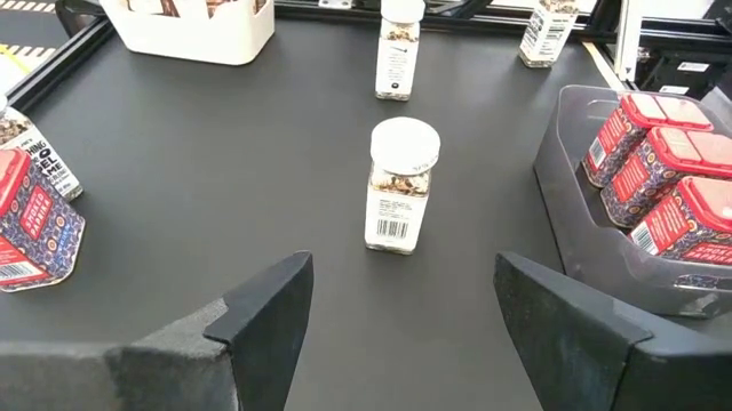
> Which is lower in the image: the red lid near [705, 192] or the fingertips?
the fingertips
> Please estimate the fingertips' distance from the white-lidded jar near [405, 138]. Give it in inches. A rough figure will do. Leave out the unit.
6
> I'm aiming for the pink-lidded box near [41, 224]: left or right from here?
left
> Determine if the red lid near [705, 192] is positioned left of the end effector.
no
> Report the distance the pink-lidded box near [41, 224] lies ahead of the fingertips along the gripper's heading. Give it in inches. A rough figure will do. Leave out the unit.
6
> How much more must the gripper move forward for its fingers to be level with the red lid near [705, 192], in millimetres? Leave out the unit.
153
